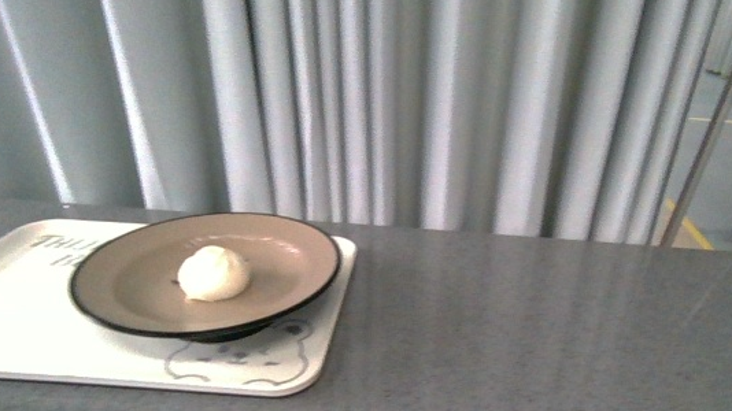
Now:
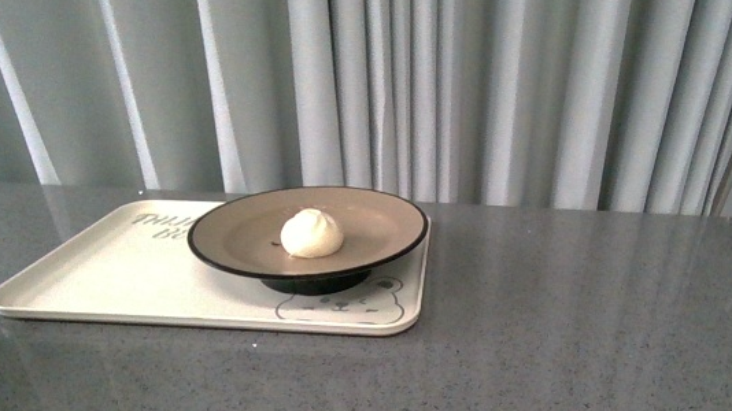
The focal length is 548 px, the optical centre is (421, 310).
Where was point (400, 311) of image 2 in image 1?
[303, 365]
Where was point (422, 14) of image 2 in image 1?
[348, 27]
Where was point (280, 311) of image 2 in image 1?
[170, 364]
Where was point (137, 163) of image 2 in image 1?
[49, 174]
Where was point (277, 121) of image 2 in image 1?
[199, 133]
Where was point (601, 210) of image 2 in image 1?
[542, 236]
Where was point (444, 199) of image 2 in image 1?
[379, 221]
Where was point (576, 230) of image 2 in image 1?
[513, 262]
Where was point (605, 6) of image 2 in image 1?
[545, 25]
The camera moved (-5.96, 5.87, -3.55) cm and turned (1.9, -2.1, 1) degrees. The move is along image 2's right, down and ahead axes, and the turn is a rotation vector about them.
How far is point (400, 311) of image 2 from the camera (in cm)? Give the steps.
In image 1: (303, 365)
Lens distortion: small
Corrected for the turn = (303, 365) rotated by (-1.9, 2.1, -1) degrees = (325, 385)
Disparity in x = 325 - 400 = -75 px
Pixels from centre = 325 - 421 = -96 px
Depth = (focal length × move right - pixels from centre × move ahead) / disparity = (548 × (-5.96) - (-96) × (-3.55)) / (-75) = (-3266.08 - 340.8) / (-75) = -3606.88 / (-75) = 48.1 cm
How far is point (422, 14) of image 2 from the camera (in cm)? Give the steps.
In image 1: (348, 27)
Lens distortion: small
Corrected for the turn = (348, 27) rotated by (-1.9, 2.1, -1) degrees = (365, 52)
Disparity in x = 365 - 422 = -57 px
Pixels from centre = 365 - 421 = -56 px
Depth = (focal length × move right - pixels from centre × move ahead) / disparity = (548 × (-5.96) - (-56) × (-3.55)) / (-57) = (-3266.08 - 198.8) / (-57) = -3464.88 / (-57) = 60.8 cm
